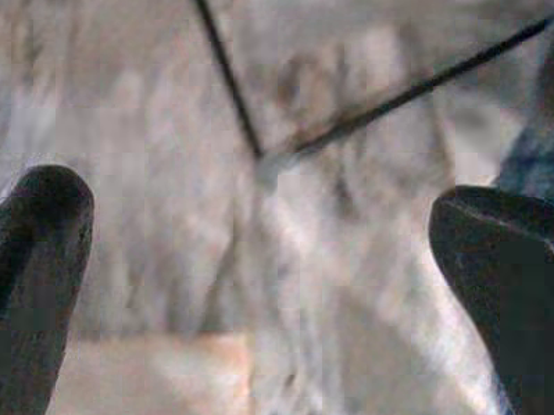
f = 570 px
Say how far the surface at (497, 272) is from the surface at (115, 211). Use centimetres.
Approximately 75.2 centimetres.
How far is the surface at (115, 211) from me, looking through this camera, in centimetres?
The surface at (115, 211) sits about 79.1 centimetres away.
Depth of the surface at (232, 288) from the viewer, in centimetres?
The surface at (232, 288) sits about 74.3 centimetres away.
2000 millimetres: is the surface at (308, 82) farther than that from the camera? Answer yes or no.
No
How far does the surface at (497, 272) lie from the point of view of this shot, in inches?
Looks like 3.4 inches.
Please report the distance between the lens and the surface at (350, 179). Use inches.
It's about 31.3 inches away.
